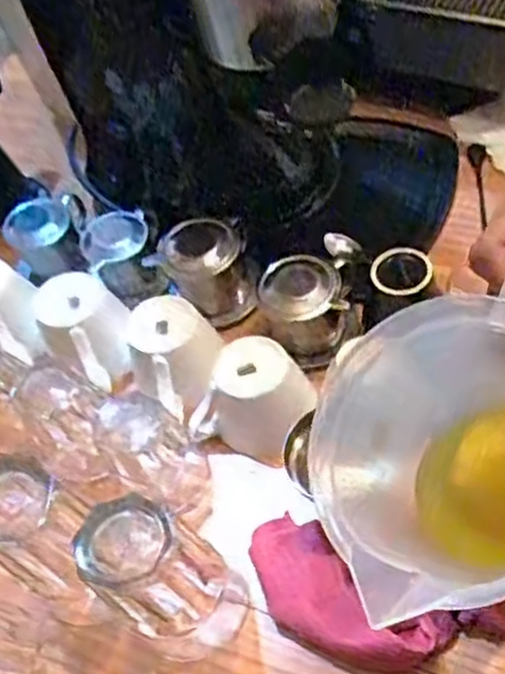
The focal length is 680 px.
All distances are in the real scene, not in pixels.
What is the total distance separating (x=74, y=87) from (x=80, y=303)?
0.21m

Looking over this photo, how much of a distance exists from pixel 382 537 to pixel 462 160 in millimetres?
491

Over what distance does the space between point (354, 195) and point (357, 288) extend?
110 millimetres

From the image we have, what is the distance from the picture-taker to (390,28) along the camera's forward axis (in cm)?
75.6

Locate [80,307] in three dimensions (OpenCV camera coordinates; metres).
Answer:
(-0.141, -0.016, 0.658)

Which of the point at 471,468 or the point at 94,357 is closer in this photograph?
the point at 471,468

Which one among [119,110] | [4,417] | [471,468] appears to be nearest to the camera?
[471,468]

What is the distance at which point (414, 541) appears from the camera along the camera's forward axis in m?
0.39

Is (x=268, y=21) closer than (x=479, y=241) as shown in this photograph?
Yes

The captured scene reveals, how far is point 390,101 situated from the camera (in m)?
0.82

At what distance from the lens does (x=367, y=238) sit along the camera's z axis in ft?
2.42

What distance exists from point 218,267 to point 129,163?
0.16m

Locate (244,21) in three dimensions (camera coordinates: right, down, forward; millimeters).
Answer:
(4, -231, 622)

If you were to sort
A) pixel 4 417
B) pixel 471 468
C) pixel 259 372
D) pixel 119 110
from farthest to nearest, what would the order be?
pixel 119 110, pixel 4 417, pixel 259 372, pixel 471 468

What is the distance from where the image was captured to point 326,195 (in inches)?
28.96

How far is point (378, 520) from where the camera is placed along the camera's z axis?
0.39m

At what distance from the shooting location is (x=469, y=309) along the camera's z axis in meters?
0.26

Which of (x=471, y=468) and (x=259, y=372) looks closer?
(x=471, y=468)

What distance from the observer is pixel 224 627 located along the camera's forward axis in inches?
19.36

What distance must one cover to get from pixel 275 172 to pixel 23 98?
0.32 metres

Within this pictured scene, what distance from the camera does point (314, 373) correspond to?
629mm

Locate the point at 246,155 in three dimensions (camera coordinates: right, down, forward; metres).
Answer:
(0.004, -0.164, 0.744)

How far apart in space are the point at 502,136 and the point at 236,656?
0.59 meters
